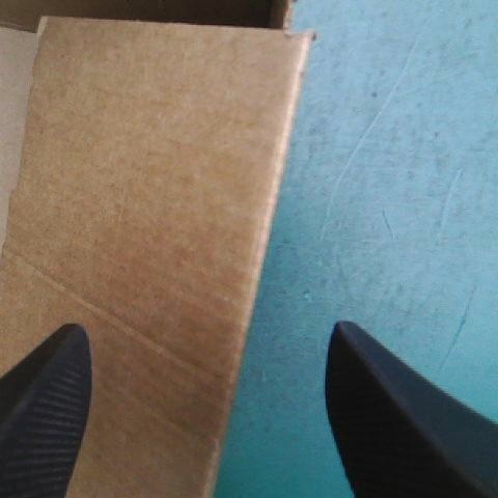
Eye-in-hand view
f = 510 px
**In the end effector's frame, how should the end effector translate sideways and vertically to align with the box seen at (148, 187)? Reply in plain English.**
In the tool frame, pointing the fingers straight at the box seen at (148, 187) calls for a shift of 1.4 cm left and 3.5 cm up.

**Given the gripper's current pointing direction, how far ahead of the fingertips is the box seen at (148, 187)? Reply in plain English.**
The approach depth from the fingertips to the box seen at (148, 187) is about 2.6 cm.

